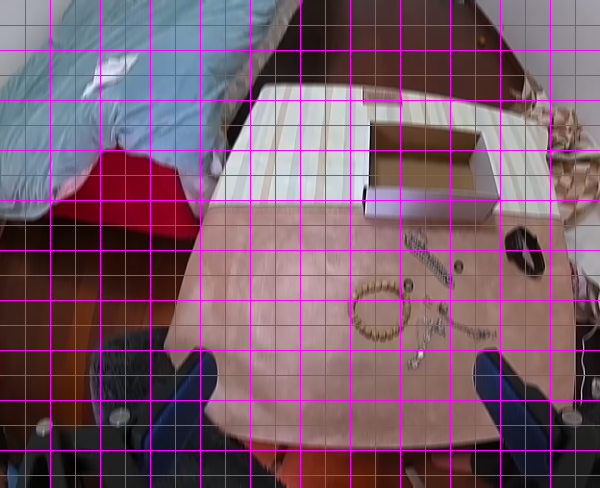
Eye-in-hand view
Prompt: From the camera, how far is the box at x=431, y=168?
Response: Approximately 44.8 cm

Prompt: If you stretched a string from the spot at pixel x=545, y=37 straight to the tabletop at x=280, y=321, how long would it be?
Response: Approximately 156.1 cm

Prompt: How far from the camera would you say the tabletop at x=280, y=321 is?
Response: Approximately 38.3 cm

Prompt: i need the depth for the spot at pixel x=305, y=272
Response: Approximately 40.6 cm

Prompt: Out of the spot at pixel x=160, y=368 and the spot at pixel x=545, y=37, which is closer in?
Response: The spot at pixel x=160, y=368

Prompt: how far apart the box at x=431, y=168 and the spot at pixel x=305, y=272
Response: Approximately 25.4 cm

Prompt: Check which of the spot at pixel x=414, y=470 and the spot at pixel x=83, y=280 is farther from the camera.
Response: The spot at pixel x=83, y=280

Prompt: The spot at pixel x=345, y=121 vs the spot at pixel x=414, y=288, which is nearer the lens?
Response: The spot at pixel x=414, y=288

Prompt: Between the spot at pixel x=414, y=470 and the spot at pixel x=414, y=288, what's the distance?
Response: Approximately 53.7 cm

